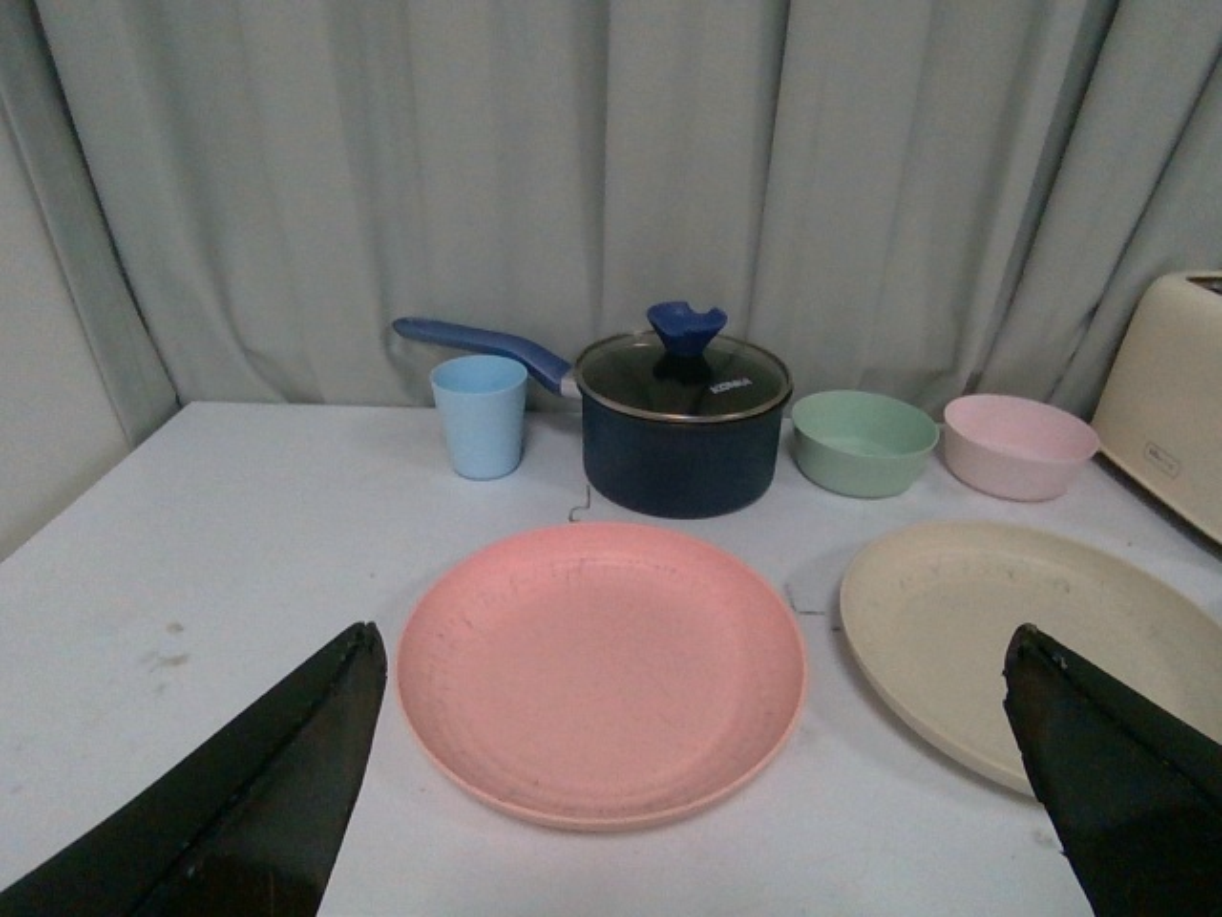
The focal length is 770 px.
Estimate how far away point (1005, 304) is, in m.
0.657
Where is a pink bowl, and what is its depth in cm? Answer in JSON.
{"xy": [1033, 467], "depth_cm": 58.9}
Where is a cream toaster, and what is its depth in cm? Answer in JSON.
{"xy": [1156, 421], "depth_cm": 60.3}
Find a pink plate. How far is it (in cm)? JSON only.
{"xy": [604, 673], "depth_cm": 44.1}
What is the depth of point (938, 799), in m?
0.379
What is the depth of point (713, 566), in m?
0.498
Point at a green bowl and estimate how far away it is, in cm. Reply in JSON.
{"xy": [842, 457], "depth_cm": 59.1}
